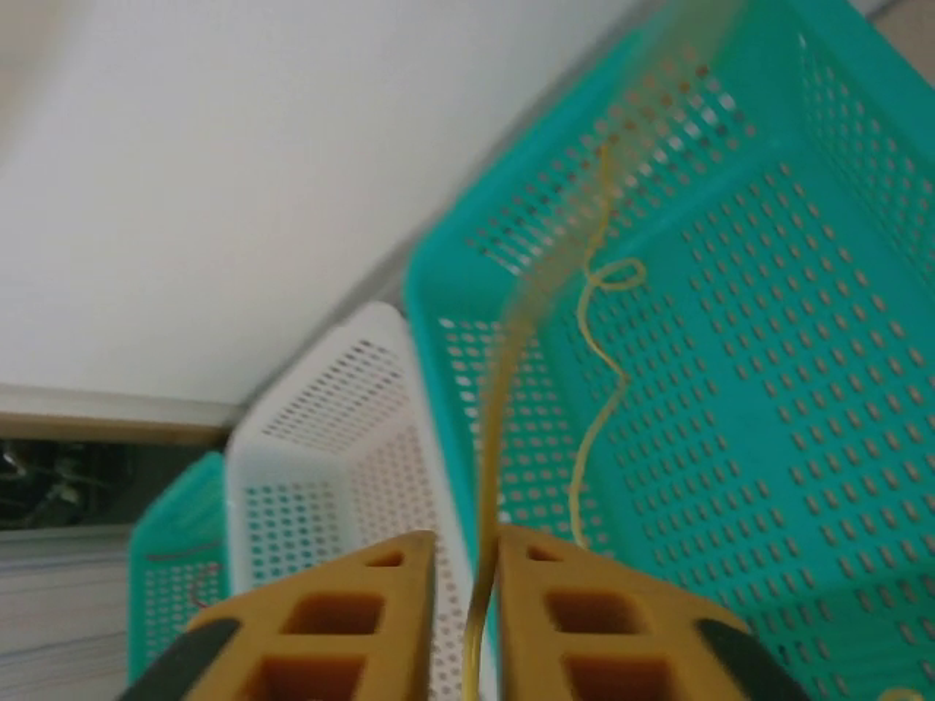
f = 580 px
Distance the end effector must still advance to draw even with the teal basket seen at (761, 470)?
175 millimeters
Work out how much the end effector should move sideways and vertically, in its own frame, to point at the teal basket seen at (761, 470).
right 155 millimeters and down 123 millimeters
